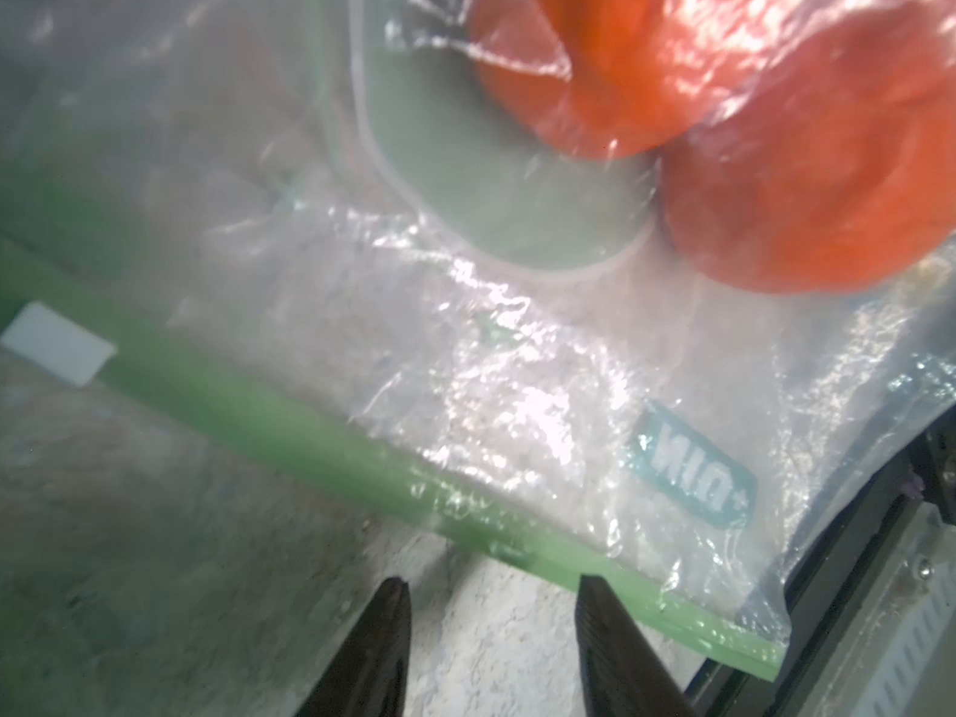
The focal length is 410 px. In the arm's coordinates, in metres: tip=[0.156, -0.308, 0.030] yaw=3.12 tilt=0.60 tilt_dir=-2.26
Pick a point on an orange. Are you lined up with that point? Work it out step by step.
Orange: pixel (813, 192)
Where the gripper would land, going straight down: (472, 558)
Gap right in the image ~ 0.062 m
Gap up in the image ~ 0.084 m
Image right, in the arm's axes = (cos(yaw), sin(yaw)) = (cos(3.12), sin(3.12)) = (-1.000, 0.022)
Image up, in the arm's axes = (-sin(yaw), cos(yaw)) = (-0.022, -1.000)
Move = gap right * image right + gap up * image up = 0.062 * (-1.000, 0.022) + 0.084 * (-0.022, -1.000) = (-0.064, -0.083) m
Goal = tip + move = (0.156, -0.308) + (-0.064, -0.083) = (0.092, -0.391) m
Length of the move = sqrt((-0.064)**2 + (-0.083)**2) = 0.105 m
Lined up (within 0.02 m)? 0.105 >= 0.02, so no
